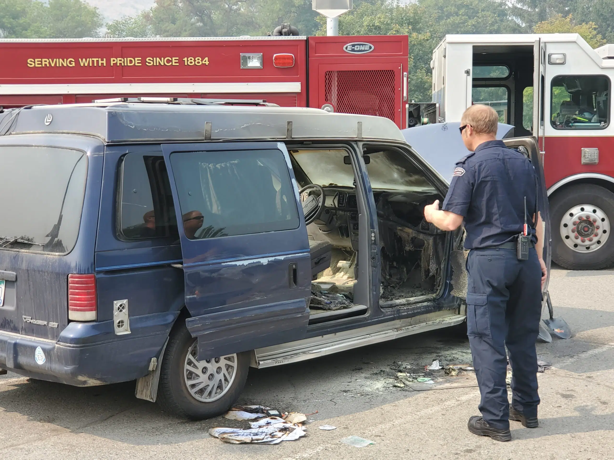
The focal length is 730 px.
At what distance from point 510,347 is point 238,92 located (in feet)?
19.0

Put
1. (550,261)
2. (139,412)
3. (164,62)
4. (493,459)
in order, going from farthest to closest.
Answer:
(164,62) → (550,261) → (139,412) → (493,459)

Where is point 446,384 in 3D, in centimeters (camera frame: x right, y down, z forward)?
(97, 108, 508)

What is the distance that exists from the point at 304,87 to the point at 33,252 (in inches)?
226

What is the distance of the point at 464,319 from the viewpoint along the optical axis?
5.96 metres

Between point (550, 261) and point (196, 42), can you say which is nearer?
point (550, 261)

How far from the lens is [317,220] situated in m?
6.54

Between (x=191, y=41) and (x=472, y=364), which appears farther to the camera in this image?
(x=191, y=41)

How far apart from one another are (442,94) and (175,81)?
356 cm

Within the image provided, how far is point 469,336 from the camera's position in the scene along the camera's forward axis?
4066mm

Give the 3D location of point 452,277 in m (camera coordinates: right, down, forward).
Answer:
(1.15, 0.37, 5.79)

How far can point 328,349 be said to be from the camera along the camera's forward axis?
4.94 metres

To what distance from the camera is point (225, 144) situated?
445cm

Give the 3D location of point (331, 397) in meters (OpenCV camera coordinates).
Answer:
(0.16, 1.11, 4.83)

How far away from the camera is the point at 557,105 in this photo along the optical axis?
31.2ft

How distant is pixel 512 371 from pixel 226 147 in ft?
7.13

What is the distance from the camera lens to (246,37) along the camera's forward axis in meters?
8.99

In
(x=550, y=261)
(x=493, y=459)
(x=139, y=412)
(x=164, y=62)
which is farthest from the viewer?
(x=164, y=62)

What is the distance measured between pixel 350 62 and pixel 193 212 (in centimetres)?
554

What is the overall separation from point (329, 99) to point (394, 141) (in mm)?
3900

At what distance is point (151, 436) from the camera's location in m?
4.14

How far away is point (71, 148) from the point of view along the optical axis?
4.04 m

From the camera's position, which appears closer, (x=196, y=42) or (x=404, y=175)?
(x=404, y=175)
